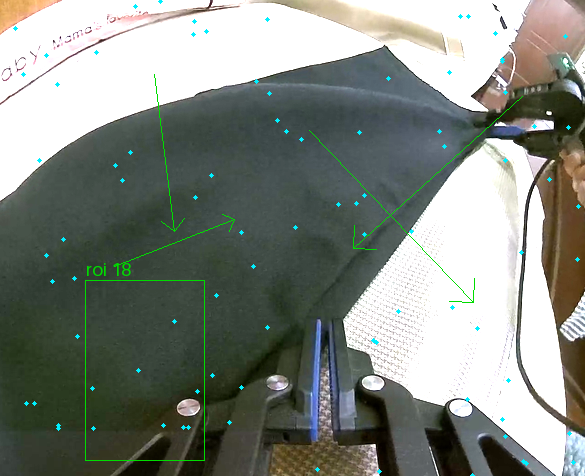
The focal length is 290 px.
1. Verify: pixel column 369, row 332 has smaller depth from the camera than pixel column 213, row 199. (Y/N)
Y.
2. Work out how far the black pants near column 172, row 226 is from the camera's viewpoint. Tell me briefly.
The black pants near column 172, row 226 sits about 5.6 inches away.
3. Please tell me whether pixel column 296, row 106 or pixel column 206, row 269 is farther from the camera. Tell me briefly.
My answer is pixel column 296, row 106.
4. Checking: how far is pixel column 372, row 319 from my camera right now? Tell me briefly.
It's about 5.4 inches away.
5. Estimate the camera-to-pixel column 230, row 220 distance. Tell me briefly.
5.9 inches or so.
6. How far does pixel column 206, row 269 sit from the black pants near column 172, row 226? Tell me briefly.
Just about 1.3 inches.
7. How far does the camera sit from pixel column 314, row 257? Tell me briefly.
Looks like 5.8 inches.
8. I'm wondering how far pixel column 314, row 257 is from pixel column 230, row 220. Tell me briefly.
Close to 1.9 inches.
